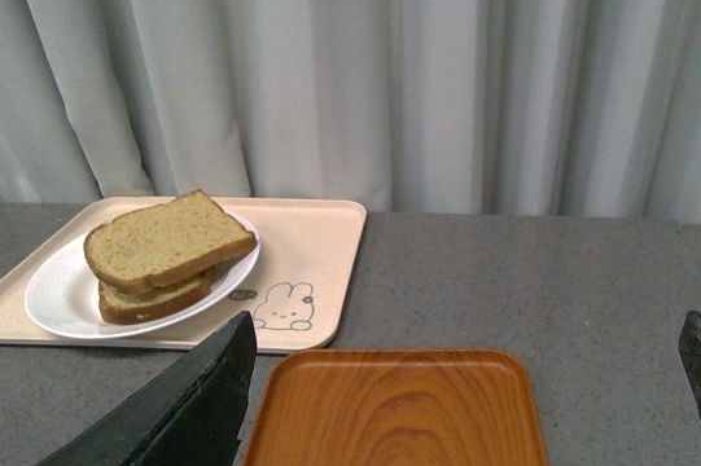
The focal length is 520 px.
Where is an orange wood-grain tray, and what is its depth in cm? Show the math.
Position in the image: (379, 431)
Opposite edges: (254, 431), (539, 431)
Apparent span = 539 − 254 = 285 px
True span ≈ 21.7 cm
Depth = focal length × true span ÷ apparent span = 520 × 21.7 ÷ 285 = 39.6 cm
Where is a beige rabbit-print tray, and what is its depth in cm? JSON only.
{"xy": [294, 286], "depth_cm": 54.8}
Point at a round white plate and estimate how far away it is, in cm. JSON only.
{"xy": [61, 291], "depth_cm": 53.4}
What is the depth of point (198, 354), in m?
0.084
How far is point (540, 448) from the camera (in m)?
0.376
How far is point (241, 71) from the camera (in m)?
0.606
